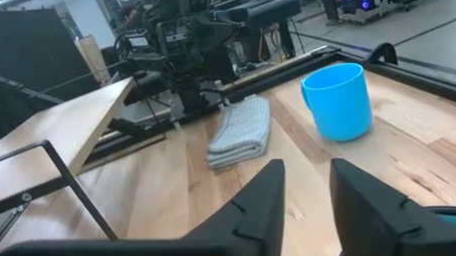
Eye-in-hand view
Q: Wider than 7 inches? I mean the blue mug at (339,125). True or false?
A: False
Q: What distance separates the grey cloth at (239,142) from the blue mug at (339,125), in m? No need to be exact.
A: Roughly 0.16 metres
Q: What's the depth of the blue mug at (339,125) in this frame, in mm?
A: Roughly 448 millimetres
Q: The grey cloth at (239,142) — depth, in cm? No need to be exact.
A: Roughly 51 centimetres
